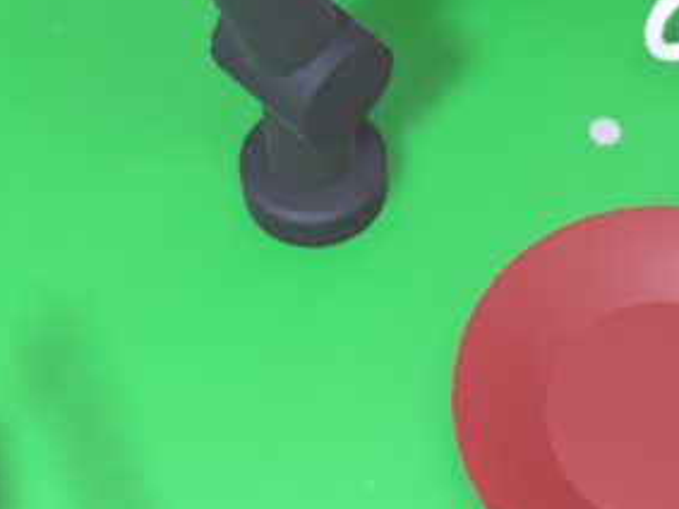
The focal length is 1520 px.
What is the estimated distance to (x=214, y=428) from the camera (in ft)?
2.665

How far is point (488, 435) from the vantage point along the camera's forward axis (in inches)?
30.87

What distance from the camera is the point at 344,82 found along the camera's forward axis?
75.3 centimetres

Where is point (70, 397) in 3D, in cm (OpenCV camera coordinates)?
(-14.2, 7.5, 82.6)

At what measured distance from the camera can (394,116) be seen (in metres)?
0.910

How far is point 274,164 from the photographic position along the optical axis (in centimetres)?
83.9

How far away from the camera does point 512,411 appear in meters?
0.798

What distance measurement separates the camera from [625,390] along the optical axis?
2.649 feet

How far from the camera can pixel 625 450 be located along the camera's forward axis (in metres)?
0.790

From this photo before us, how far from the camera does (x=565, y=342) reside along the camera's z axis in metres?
0.823
